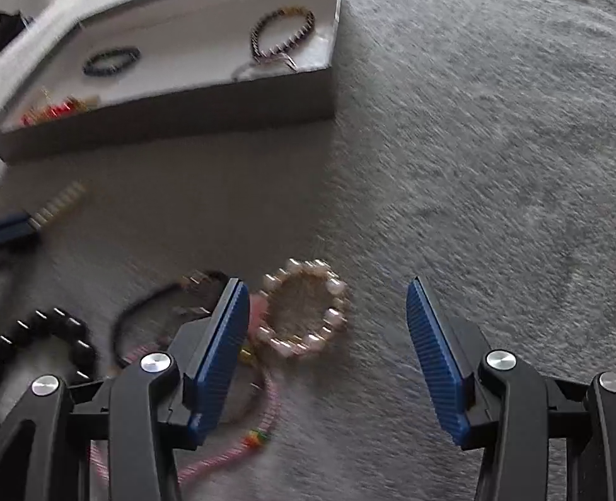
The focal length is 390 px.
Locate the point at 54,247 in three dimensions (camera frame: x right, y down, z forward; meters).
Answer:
(-0.151, 0.004, 0.197)

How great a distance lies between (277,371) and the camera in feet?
0.465

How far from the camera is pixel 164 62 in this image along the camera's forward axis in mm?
278

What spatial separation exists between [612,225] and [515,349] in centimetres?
7.7

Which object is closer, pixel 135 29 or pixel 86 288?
pixel 86 288

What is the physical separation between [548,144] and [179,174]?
7.78 inches

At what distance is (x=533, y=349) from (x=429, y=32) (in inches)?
8.30

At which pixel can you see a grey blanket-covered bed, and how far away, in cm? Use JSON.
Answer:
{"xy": [550, 127], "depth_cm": 16.7}

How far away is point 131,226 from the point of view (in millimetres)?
193

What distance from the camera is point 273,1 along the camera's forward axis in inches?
11.66

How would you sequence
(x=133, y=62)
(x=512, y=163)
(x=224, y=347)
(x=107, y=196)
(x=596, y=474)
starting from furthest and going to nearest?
(x=133, y=62) → (x=107, y=196) → (x=512, y=163) → (x=224, y=347) → (x=596, y=474)

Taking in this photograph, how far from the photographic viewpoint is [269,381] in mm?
140

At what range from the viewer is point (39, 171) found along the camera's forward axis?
241mm

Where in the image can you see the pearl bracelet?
(308, 317)

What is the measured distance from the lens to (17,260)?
19.8 centimetres

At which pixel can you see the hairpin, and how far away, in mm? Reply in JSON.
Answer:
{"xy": [58, 209], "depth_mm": 213}

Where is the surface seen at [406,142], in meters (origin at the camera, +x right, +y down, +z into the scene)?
(0.049, -0.052, 0.181)

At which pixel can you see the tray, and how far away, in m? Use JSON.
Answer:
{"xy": [178, 124], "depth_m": 0.213}

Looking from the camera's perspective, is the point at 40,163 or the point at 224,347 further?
the point at 40,163

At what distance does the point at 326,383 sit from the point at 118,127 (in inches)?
7.66

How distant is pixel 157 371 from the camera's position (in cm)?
7.7
